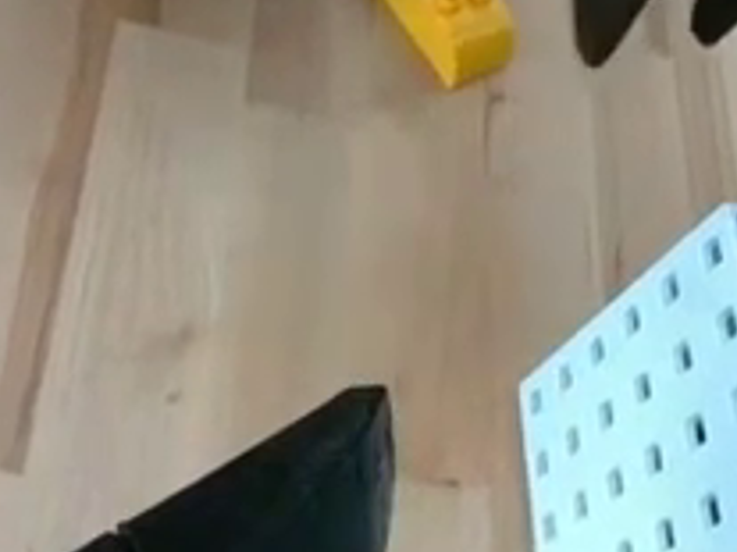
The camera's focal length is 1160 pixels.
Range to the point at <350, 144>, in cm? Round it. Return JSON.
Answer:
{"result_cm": 40}
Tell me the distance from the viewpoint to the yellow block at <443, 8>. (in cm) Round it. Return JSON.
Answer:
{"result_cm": 42}
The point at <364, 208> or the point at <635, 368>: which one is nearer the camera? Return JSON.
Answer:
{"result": "point at <635, 368>"}
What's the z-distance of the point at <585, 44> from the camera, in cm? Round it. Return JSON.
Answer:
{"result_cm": 36}
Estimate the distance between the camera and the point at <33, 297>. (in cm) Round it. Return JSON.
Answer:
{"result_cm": 34}
